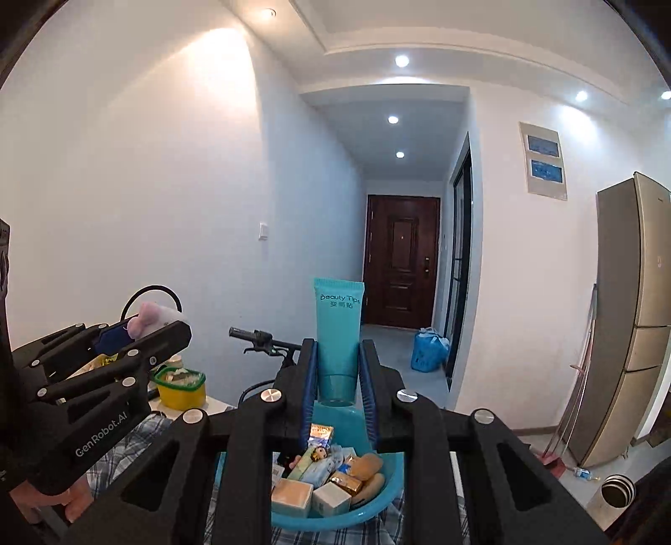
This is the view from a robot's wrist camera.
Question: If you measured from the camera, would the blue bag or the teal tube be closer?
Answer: teal tube

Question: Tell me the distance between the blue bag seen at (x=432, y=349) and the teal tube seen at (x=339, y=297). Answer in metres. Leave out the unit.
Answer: 2.66

